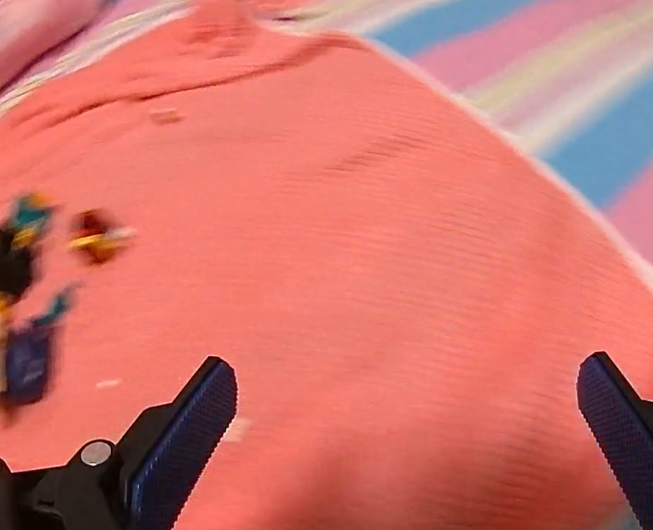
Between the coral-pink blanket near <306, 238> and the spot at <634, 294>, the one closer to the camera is the spot at <634, 294>.
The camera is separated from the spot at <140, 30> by 52.2 centimetres.
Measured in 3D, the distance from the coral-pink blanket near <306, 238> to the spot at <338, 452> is 14.7 centimetres.
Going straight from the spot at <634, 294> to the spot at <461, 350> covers 11.9 centimetres.
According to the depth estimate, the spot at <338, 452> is 22.6 centimetres from the camera.
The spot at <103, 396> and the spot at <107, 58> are 41.3 centimetres apart.
